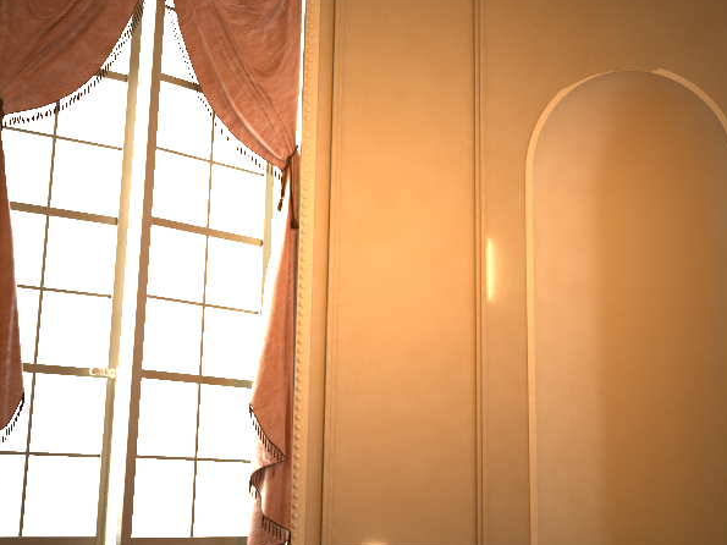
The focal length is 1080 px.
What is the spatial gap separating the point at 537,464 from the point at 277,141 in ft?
5.87

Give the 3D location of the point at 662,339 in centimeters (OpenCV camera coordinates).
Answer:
(140, 31, 509)

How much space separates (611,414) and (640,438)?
6.6 inches

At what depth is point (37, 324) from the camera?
4.18 meters

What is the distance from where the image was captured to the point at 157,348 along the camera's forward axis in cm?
433

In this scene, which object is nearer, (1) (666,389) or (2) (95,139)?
(2) (95,139)

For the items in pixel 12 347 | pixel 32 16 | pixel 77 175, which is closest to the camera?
pixel 12 347

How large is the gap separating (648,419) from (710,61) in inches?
65.5

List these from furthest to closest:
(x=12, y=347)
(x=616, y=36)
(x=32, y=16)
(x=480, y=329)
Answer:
(x=616, y=36) → (x=480, y=329) → (x=32, y=16) → (x=12, y=347)

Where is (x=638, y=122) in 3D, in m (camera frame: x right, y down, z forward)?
(1.32, -0.72, 5.19)

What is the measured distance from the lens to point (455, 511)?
14.8 ft

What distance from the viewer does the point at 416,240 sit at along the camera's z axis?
4711mm

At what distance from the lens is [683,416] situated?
4971 mm

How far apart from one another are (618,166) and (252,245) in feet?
6.11

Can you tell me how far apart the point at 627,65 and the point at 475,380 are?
1.62 meters

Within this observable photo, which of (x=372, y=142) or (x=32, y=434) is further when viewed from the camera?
(x=372, y=142)

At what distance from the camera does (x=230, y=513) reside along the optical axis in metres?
4.46

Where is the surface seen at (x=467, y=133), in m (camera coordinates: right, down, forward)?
(0.47, -0.62, 4.85)

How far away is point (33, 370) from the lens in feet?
13.6

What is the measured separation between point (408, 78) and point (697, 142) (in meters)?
1.40

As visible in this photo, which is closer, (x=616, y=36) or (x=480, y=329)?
(x=480, y=329)

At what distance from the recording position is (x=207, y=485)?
4.40 metres

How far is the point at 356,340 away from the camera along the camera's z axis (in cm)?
456
